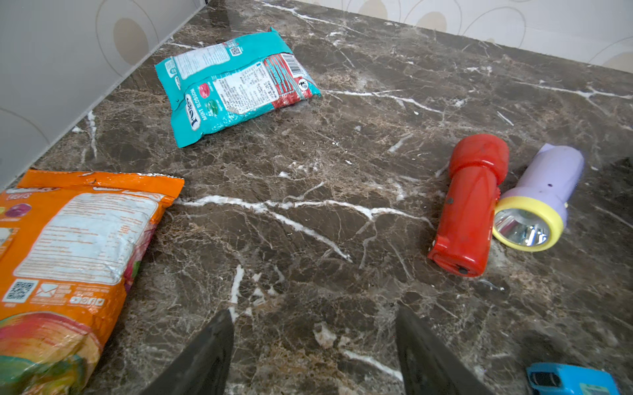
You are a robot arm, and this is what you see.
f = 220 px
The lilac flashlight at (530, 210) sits seventeen centimetres from the camera.
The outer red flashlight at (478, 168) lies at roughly twenty centimetres from the camera.
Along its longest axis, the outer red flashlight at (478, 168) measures twelve centimetres.
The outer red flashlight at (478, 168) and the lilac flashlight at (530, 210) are five centimetres apart.
